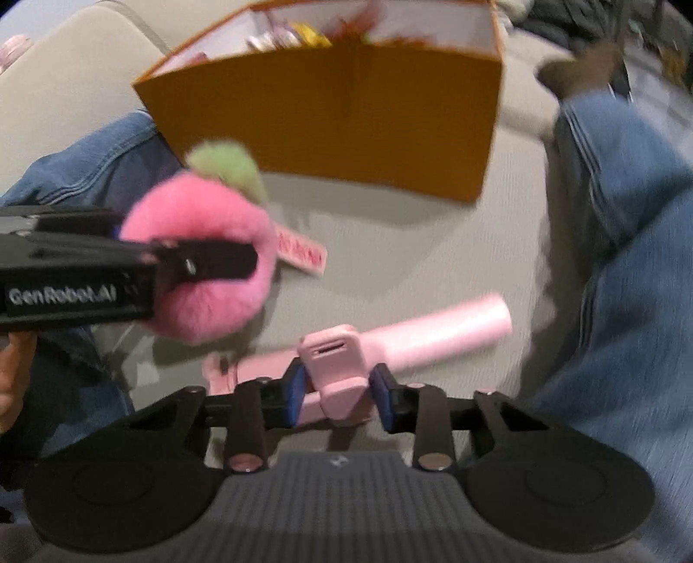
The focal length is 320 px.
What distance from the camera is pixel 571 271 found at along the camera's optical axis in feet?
0.617

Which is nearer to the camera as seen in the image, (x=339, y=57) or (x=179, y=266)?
(x=179, y=266)

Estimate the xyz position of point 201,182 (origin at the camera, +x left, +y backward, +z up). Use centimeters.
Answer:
(6.2, -12.9, 4.8)

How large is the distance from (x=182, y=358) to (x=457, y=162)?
8.90 inches

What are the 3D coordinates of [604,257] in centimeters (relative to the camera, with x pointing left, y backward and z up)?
(-15.5, -14.3, 1.9)

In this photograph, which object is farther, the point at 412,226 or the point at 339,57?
the point at 412,226

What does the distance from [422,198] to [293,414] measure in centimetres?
18.8

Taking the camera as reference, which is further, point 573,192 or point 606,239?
point 573,192

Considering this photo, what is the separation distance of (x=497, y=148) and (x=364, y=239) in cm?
16.2

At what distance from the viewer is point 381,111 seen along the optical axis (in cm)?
17.4

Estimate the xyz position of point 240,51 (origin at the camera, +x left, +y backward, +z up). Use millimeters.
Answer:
(126, -311, 301)

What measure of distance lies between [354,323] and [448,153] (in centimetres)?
12.3

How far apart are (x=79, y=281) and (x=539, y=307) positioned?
0.233 metres

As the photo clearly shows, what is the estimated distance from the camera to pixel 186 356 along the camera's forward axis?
20.2cm

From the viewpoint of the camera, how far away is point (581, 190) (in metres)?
0.175

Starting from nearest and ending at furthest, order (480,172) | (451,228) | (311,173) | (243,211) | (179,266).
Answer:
(179,266) → (243,211) → (480,172) → (451,228) → (311,173)

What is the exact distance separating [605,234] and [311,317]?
18.9 cm

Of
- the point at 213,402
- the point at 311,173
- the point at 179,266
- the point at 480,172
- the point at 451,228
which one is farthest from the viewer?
the point at 311,173

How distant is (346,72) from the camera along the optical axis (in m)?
0.155

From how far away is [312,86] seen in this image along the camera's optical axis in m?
0.171

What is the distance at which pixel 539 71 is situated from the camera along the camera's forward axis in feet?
1.020

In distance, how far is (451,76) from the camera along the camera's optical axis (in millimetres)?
136

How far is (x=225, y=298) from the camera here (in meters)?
0.137
